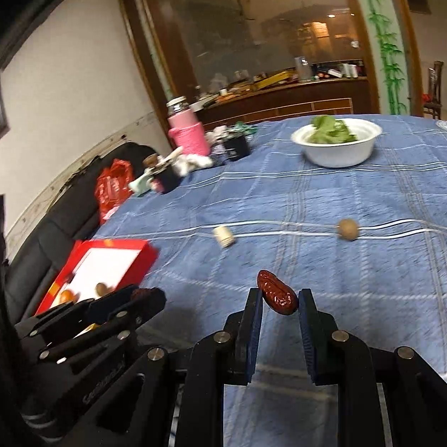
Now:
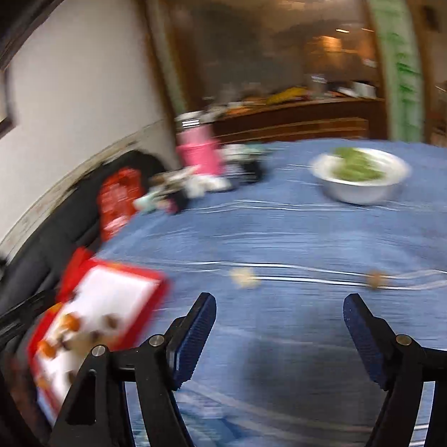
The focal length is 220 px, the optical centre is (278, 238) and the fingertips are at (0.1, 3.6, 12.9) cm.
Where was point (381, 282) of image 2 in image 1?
[353, 232]
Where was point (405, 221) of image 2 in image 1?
[379, 179]
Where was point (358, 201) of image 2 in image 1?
[333, 164]
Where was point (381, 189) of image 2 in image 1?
[354, 151]
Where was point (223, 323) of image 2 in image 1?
[195, 279]
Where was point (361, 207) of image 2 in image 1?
[337, 169]
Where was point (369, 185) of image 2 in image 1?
[339, 145]
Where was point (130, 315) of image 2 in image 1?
[119, 282]
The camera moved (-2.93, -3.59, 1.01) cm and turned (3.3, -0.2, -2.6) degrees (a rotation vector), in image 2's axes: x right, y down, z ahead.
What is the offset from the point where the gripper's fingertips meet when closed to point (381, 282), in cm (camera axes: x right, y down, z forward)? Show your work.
Match in image 1: (353, 232)
Lens distortion: too large to triangulate
Depth by eye ≈ 19.6 cm
Right of the camera ≈ 10.1 cm
Down from the camera ≈ 4.3 cm
Offset = (right, down, depth) − fingertips = (10.1, 4.3, 19.6) − (0.1, 3.6, 12.9) = (10.0, 0.7, 6.7) cm
If I closed now, would that point be between the fingertips? no
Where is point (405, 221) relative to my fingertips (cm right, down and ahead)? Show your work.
Match in image 1: (379, 179)
Lens distortion: too large to triangulate
Depth by eye ≈ 27.2 cm
Right of the camera ≈ 17.8 cm
Down from the camera ≈ -2.3 cm
Offset = (right, down, depth) − fingertips = (17.8, -2.3, 27.2) − (0.1, 3.6, 12.9) = (17.7, -5.9, 14.3) cm
If I closed now, would that point be between the fingertips? no
